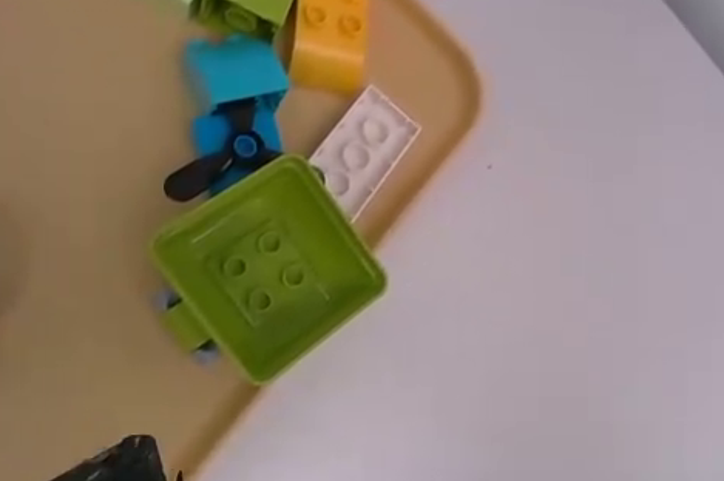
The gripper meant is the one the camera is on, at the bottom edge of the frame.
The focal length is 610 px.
Prompt: Determine whether the green square block located at (266, 273) is positioned to the right of the gripper in the frame. Return JSON.
Response: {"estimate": false}

Prompt: How far is the fingertip position from the wooden tray located at (448, 42)? Use inches. Return JSON.
Response: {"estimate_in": 10.1}

Prompt: Should the TCP slide left or right to align with the white studded block located at (363, 154)? Return JSON.
Response: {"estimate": "left"}

Prompt: What do the fingertips have to move, sideways, up/down and forward/back, to reach the orange block located at (329, 26)? Use inches. Return JSON. Positive means right and down and forward.
Response: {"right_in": -2.2, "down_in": -1.8, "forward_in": 8.5}

Prompt: Could you estimate how far the white studded block located at (363, 154) is from the camera? Use inches. Return JSON.
Response: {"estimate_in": 10.9}

Prompt: How far forward of the tool tip is the green square block located at (266, 273), along the tool axis? Use inches. Return JSON.
Response: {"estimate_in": 5.5}

